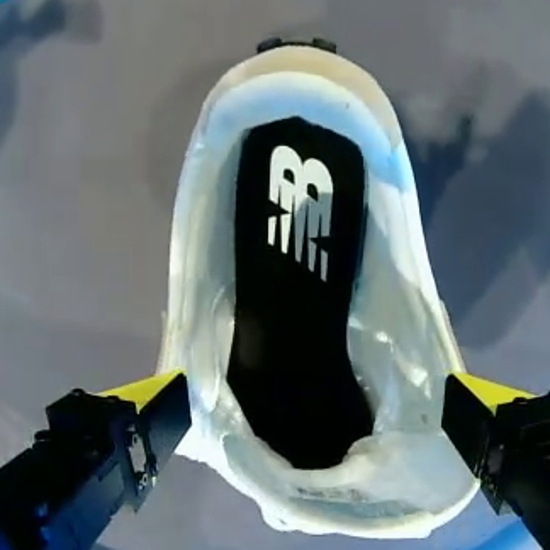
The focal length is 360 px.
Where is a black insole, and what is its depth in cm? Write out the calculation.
Position in the image: (301, 202)
Endpoints: (236, 294), (351, 291)
Size in pixels = sqrt((351 - 236)^2 + (294 - 291)^2) = 115 px
True size ≈ 5.4 cm
Distance from the camera = focal length * true size / size in pixels = 360 * 5.4 / 115 = 16.9 cm
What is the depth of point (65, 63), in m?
0.16
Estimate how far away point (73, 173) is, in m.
0.18
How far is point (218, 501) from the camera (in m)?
0.25
